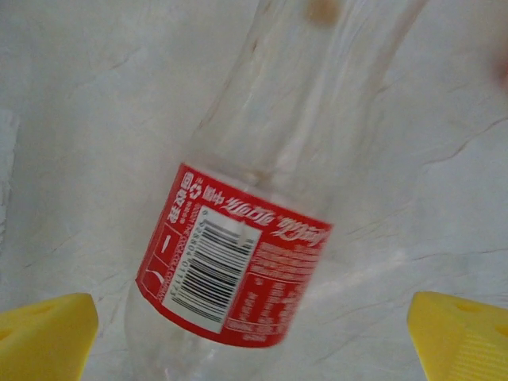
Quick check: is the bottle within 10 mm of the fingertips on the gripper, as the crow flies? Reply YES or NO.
NO.
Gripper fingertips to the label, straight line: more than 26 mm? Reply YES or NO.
NO.
